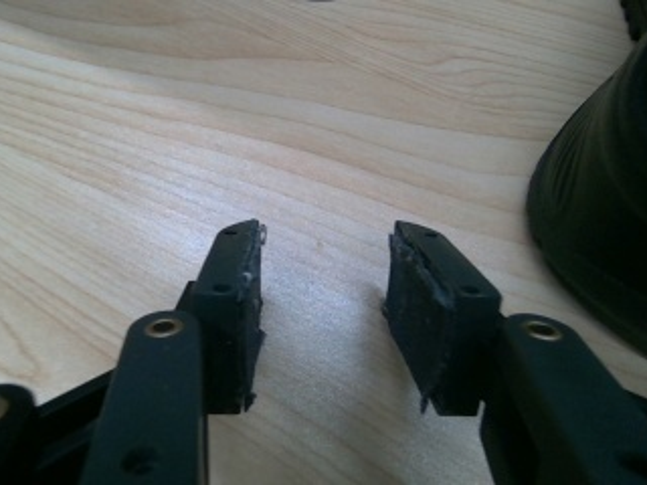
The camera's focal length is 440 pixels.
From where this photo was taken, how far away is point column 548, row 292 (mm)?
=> 120 millimetres.
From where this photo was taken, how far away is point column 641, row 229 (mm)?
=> 97 millimetres.
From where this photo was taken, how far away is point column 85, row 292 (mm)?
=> 108 millimetres.
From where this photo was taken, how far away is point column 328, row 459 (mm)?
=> 94 millimetres.
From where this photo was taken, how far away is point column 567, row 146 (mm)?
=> 126 millimetres.
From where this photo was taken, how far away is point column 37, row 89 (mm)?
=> 142 millimetres.
